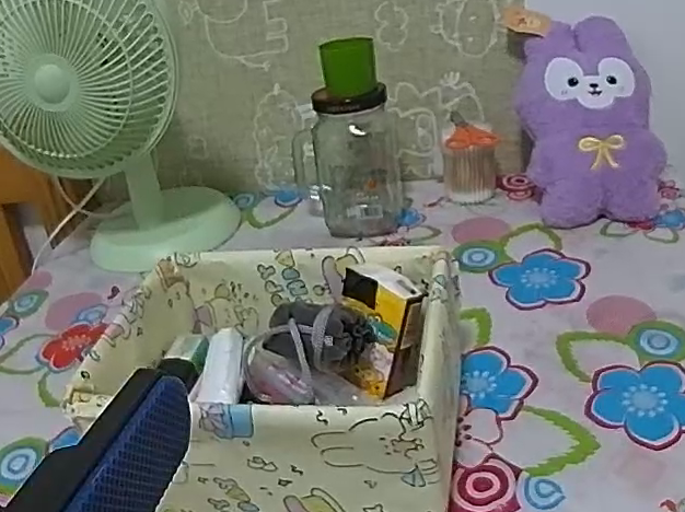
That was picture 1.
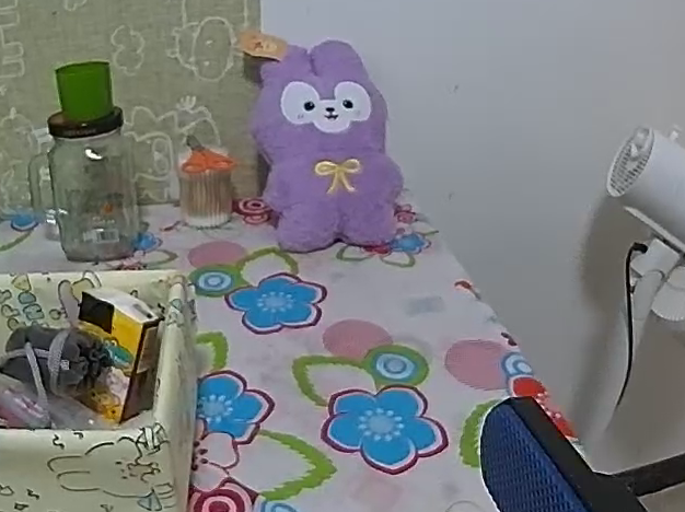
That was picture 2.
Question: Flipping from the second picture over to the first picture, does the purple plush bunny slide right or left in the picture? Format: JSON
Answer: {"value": "right"}

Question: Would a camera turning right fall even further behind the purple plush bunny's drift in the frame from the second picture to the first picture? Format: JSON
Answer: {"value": "no"}

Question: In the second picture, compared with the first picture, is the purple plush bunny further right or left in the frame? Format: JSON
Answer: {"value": "left"}

